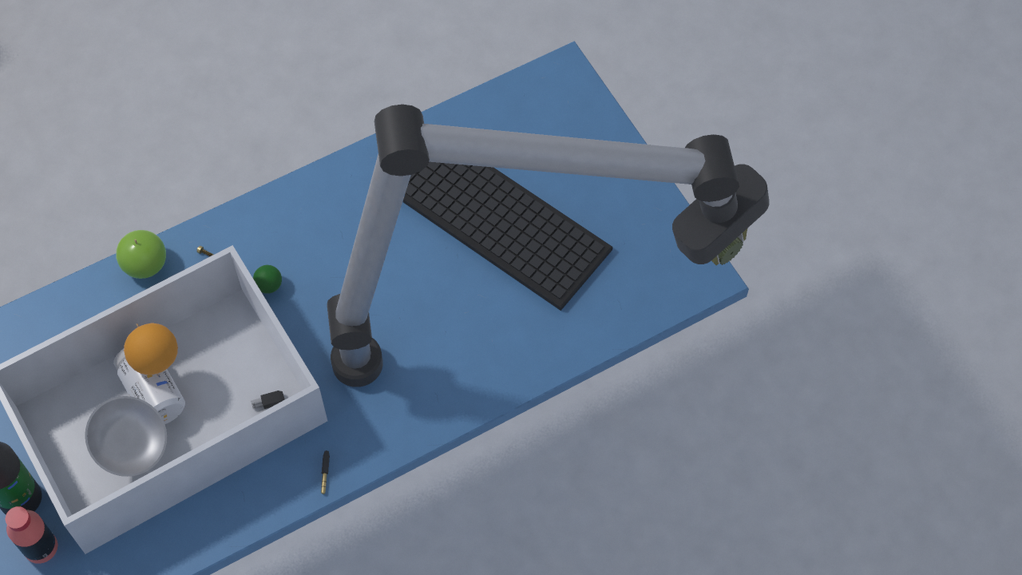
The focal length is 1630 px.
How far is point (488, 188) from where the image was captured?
2.502m

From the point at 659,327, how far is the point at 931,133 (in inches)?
52.23

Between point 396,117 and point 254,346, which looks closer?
point 396,117

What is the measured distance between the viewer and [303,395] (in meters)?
2.232

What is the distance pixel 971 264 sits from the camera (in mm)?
3342

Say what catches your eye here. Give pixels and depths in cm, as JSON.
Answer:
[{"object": "keyboard", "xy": [509, 228], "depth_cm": 247.2}, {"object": "bowl", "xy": [125, 436], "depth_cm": 227.1}]

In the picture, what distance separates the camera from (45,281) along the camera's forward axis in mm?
3318

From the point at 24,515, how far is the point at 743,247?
5.552 feet

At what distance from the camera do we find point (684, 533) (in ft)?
10.101

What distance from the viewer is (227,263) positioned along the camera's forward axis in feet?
7.725

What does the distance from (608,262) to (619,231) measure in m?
0.055

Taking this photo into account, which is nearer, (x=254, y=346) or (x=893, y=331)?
(x=254, y=346)

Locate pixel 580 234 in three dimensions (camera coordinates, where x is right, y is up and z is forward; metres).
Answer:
(0.105, 0.080, 2.466)

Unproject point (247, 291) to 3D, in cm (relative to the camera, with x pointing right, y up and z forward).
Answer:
(-38.2, -0.5, 237.4)

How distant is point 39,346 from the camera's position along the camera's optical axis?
226.4 cm

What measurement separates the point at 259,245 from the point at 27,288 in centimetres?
103.1

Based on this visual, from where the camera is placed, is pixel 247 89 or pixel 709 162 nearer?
pixel 709 162

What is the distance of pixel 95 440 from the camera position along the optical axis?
2.248 metres
